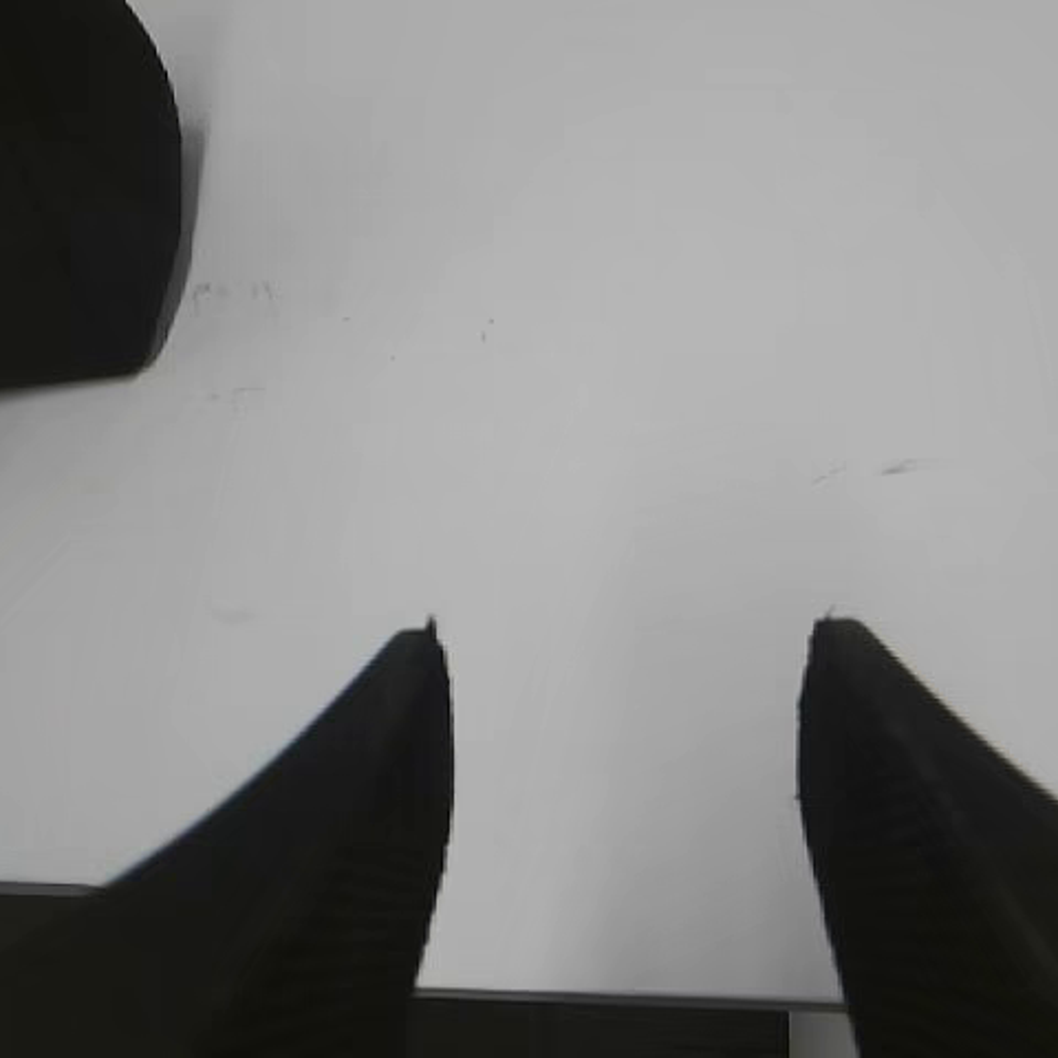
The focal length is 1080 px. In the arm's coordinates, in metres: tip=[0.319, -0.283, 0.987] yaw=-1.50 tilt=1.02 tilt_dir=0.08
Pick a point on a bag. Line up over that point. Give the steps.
Bag: at (40, 186)
Going straight down, the gripper lands at: (633, 1029)
Offset right in the picture ≈ -0.190 m
Offset up in the picture ≈ 0.242 m
Picture right, in the arm's axes = (cos(yaw), sin(yaw)) = (cos(-1.50), sin(-1.50)) = (0.071, -0.997)
Picture up, in the arm's axes = (-sin(yaw), cos(yaw)) = (0.997, 0.071)
Move = offset right × picture right + offset up × picture up = -0.190 × (0.071, -0.997) + 0.242 × (0.997, 0.071) = (0.228, 0.207) m
Goal = tip + move = (0.319, -0.283) + (0.228, 0.207) = (0.547, -0.076) m
Length of the move = √(0.228² + 0.207²) = 0.308 m
Already lined up (within 0.02 m)? 0.308 ≥ 0.02, so no
